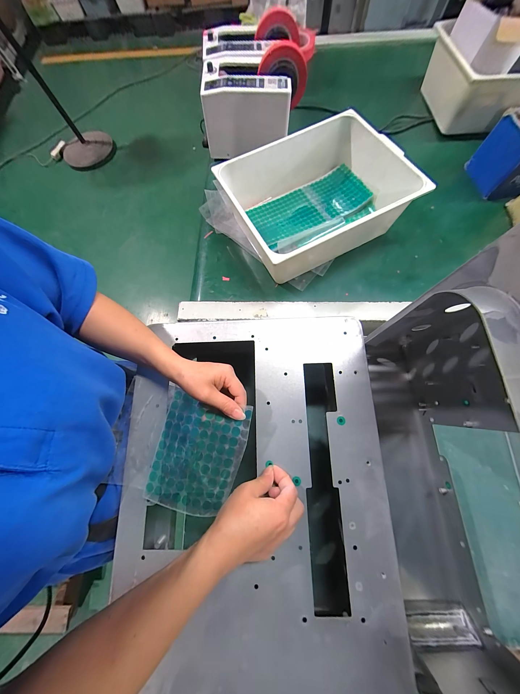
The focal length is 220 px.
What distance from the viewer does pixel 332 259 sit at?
0.52 m

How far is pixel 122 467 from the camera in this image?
0.993ft

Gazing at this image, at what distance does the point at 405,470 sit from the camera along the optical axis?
0.41 metres

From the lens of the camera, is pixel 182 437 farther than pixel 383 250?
No

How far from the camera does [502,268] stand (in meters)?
0.16

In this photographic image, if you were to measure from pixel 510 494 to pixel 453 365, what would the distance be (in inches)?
10.94

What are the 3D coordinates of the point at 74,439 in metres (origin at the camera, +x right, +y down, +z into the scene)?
(-0.161, 0.080, 0.193)

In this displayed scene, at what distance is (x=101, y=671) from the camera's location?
0.17 m

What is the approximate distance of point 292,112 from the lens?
778mm

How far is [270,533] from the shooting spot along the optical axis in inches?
8.67

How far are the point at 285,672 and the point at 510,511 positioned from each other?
435 mm

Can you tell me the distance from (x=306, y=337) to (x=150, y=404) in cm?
25.3

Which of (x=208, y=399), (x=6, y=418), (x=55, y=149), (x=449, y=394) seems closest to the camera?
(x=6, y=418)

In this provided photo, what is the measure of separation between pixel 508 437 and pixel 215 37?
1.10m

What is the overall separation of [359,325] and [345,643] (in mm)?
381

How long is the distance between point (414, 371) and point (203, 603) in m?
0.48

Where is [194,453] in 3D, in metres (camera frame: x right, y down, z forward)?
(-0.084, 0.136, 0.284)

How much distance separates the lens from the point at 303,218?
54.6cm

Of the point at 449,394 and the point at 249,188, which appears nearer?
the point at 449,394

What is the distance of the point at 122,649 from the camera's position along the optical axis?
0.17 metres

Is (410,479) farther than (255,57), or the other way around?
(255,57)

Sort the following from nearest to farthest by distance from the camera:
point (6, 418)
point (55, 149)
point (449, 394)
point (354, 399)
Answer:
point (6, 418)
point (354, 399)
point (449, 394)
point (55, 149)

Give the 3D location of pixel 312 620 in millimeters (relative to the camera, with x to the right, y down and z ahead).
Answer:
(60, 312, 253)
